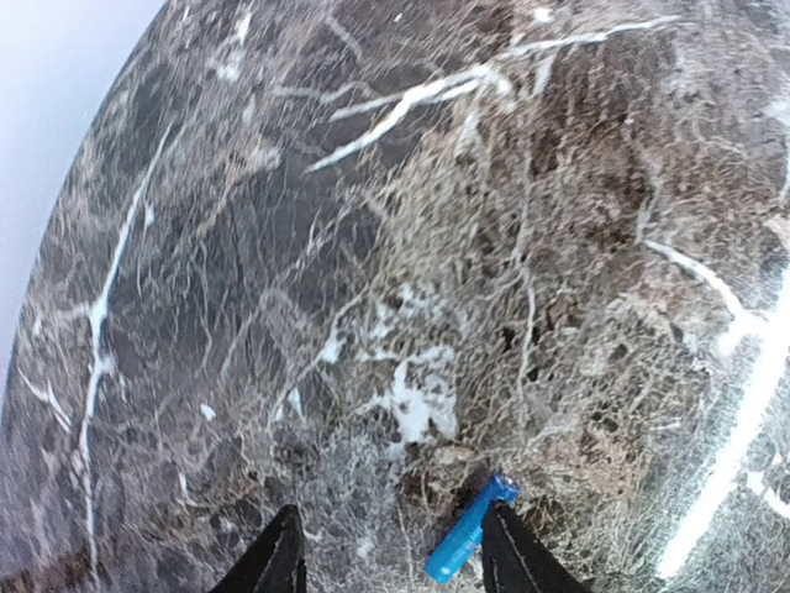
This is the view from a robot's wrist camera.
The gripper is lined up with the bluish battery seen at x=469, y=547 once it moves 2.5cm to the right and 3.5cm down.
